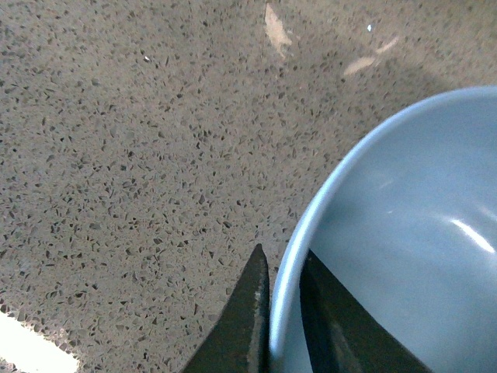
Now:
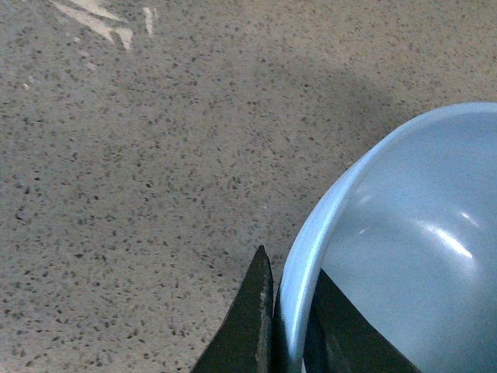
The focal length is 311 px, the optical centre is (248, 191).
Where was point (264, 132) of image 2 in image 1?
out of view
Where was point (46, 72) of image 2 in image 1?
[348, 106]
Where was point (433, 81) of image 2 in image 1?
out of view
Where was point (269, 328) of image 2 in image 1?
on the gripper
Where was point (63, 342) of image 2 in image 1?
out of view
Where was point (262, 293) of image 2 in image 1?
on the gripper
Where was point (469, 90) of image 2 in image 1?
out of view
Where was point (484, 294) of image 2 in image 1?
out of view
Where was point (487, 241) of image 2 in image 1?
out of view
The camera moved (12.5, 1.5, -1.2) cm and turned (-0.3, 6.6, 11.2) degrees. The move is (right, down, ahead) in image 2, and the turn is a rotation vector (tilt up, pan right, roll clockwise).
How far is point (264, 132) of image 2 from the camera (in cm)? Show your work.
In image 1: out of view, so can't triangulate
Depth by eye: about 17.1 cm
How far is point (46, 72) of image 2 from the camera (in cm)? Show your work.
In image 1: (348, 106)
Lens distortion: small
Without the rotation = (348, 106) rotated by (0.3, -6.6, -11.2) degrees = (292, 93)
Shift in x = 292 - 46 = 246 px
Pixels from centre = 292 - 248 = 44 px
Depth = (focal length * move right - pixels from centre * move ahead) / shift = (311 * 12.5 - 44 * (-1.2)) / 246 = (3887.5 - (-52.8)) / 246 = 3940.3 / 246 = 16.0 cm
